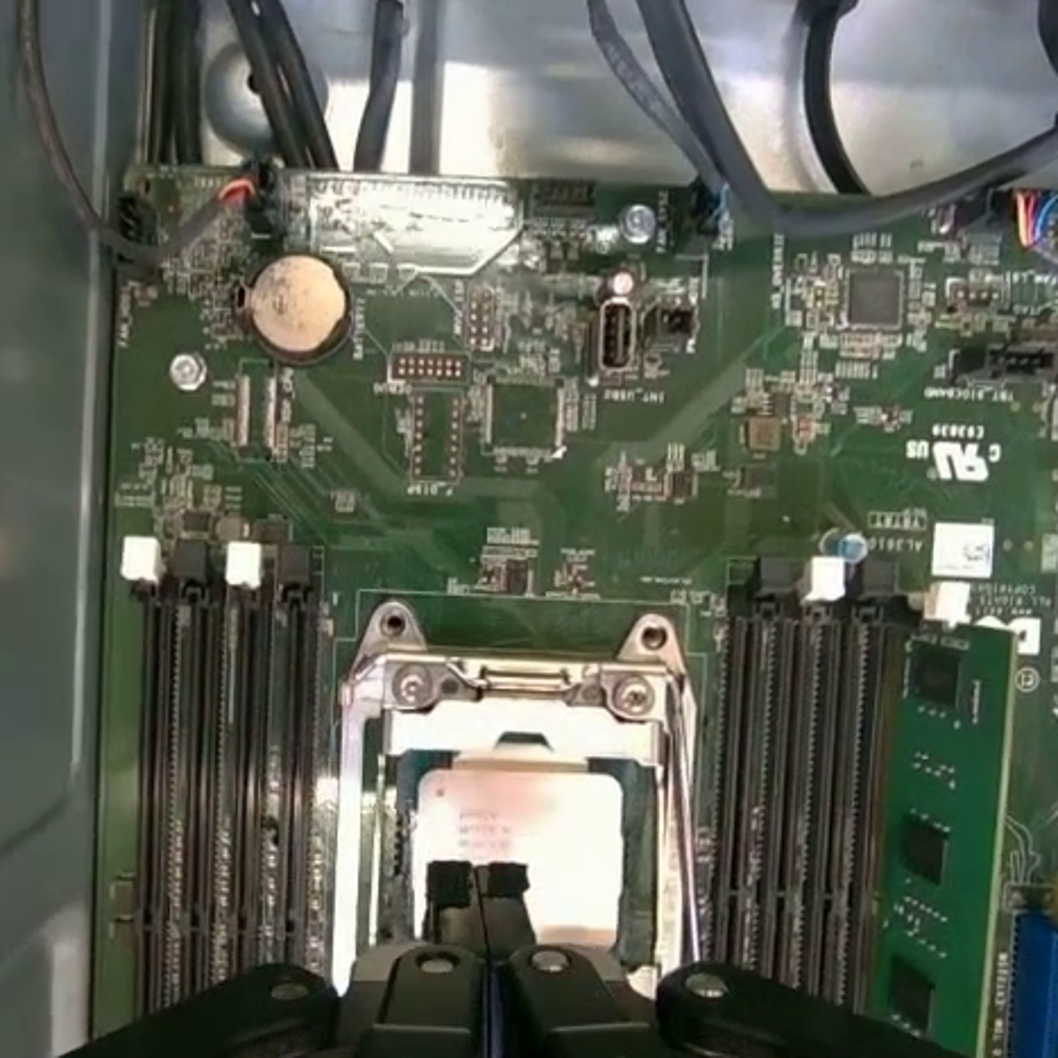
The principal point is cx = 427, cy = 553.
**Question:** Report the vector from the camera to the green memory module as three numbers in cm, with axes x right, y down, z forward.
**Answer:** 10.0, 5.4, 16.9

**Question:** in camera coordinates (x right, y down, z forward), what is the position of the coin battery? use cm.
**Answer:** -2.6, -5.1, 18.6

